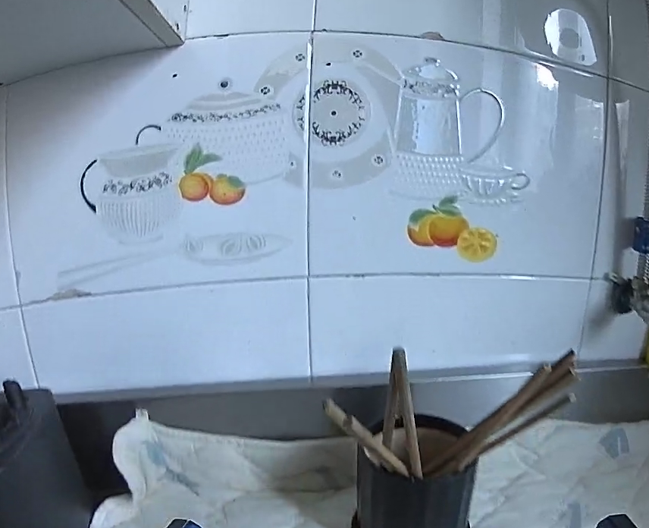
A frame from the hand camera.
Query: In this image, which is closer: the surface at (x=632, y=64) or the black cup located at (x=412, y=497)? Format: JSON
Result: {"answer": "black cup located at (x=412, y=497)"}
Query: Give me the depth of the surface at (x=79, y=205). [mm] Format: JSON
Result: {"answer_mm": 430}
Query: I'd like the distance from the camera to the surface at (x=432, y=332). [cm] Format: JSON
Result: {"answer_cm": 48.8}
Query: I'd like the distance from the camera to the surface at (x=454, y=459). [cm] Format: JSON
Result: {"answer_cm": 33.9}
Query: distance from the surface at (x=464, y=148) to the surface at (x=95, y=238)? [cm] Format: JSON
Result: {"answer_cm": 37.9}
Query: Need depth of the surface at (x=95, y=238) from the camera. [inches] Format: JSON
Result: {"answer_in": 17.3}
